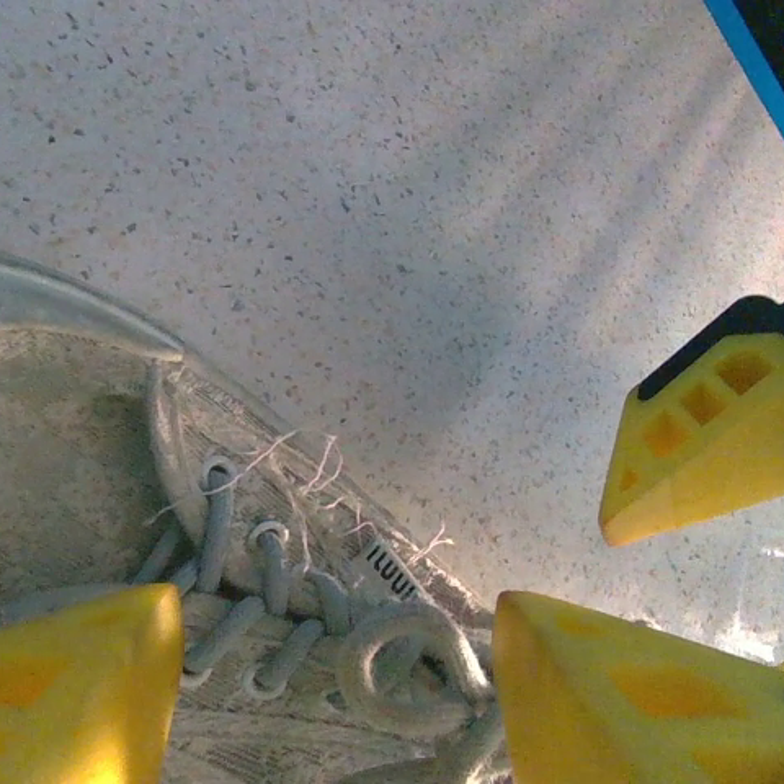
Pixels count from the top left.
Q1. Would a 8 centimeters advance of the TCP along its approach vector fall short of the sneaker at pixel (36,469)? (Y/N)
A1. N.

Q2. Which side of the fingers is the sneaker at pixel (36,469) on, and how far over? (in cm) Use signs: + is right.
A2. -6.2

